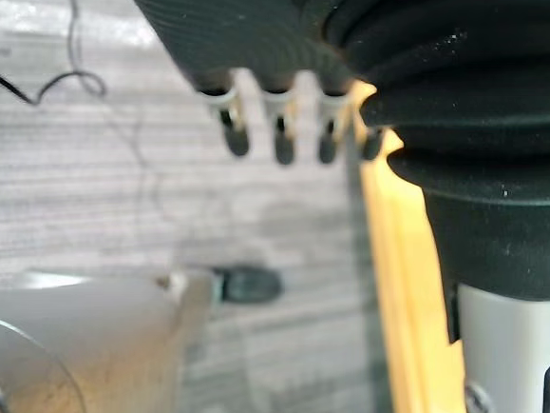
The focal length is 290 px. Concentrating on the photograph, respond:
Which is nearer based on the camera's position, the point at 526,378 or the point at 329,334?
the point at 526,378

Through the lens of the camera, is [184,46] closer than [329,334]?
Yes

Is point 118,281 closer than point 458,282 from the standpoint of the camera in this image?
No

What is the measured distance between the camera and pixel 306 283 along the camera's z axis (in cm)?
54.7

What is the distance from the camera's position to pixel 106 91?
0.55 metres

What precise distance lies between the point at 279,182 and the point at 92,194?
12.79 inches

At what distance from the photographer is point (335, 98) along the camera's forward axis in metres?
0.13

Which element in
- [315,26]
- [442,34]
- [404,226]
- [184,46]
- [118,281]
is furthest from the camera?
[404,226]

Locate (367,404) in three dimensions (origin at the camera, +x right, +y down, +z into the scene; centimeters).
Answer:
(17.4, 37.3, 52.0)

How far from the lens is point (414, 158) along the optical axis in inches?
2.47

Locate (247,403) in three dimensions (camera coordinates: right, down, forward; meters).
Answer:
(-0.046, 0.334, 0.484)

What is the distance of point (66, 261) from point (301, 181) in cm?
42.5

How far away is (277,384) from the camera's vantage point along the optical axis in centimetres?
49.9

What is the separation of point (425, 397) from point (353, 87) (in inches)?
14.97

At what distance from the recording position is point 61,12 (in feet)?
1.84

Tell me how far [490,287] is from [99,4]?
0.76 m

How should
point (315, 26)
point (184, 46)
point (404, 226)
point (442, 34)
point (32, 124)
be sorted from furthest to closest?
point (32, 124)
point (404, 226)
point (184, 46)
point (315, 26)
point (442, 34)

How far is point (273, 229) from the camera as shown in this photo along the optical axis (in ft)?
1.82

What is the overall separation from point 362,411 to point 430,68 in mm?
633

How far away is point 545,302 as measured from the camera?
2.04 inches

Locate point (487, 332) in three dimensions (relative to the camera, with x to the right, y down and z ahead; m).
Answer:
(0.048, 0.028, 0.061)

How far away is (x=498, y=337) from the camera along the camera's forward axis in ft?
0.20
